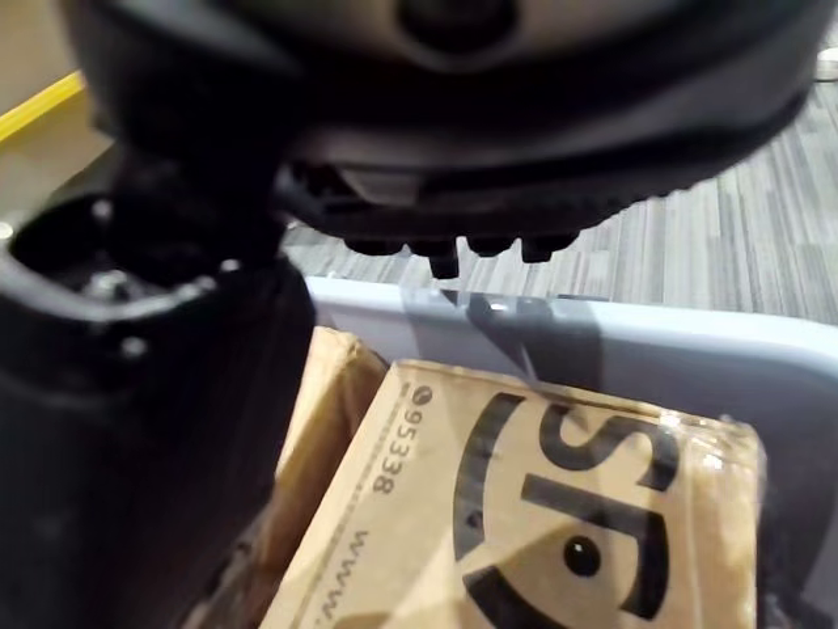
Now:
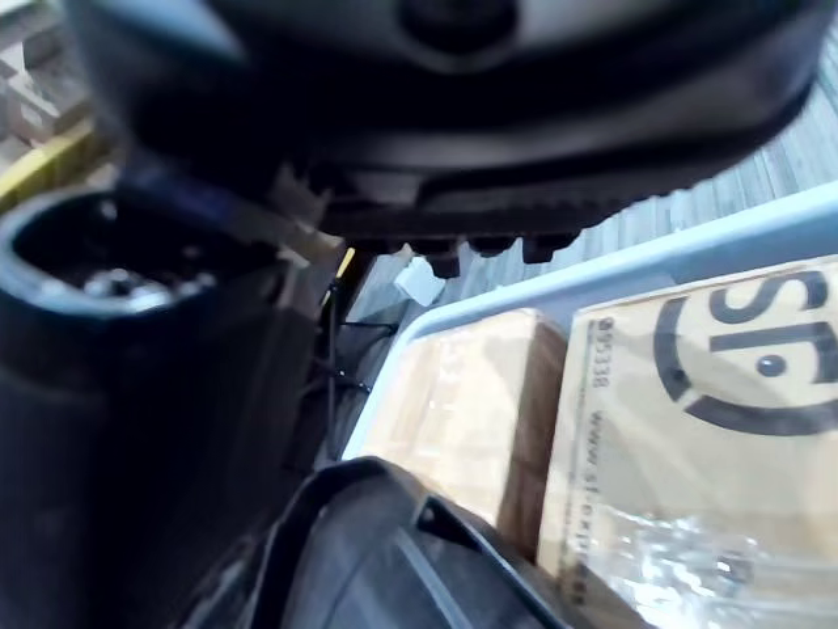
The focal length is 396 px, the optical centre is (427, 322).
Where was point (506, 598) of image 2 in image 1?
out of view
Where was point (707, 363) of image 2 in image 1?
[512, 515]
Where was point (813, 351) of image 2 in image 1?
[636, 558]
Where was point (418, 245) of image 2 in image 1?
on the gripper
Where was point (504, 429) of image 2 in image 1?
hidden
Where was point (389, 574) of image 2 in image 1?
out of view
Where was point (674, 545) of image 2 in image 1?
out of view
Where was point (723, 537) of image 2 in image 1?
out of view
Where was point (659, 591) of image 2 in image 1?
out of view
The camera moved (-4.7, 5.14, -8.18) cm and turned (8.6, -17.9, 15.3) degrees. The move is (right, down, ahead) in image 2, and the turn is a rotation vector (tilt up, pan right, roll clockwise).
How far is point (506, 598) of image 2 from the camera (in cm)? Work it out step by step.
Same point in image 1: out of view, so can't triangulate
Depth by eye ≈ 10.2 cm
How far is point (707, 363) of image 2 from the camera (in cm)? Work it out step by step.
Same point in image 1: (512, 515)
Lens distortion: small
Without the rotation = (512, 515) rotated by (-8.6, 17.9, -15.3) degrees = (745, 577)
Disparity in y = 577 − 363 = 214 px
Pixels from centre = 577 − 322 = 255 px
Depth = (focal length × move down − pixels from centre × move ahead) ÷ disparity = (396 × 5.14 − 255 × (-8.18)) ÷ 214 = (2035.44 − (-2085.9)) ÷ 214 = 4121.34 ÷ 214 = 19.3 cm
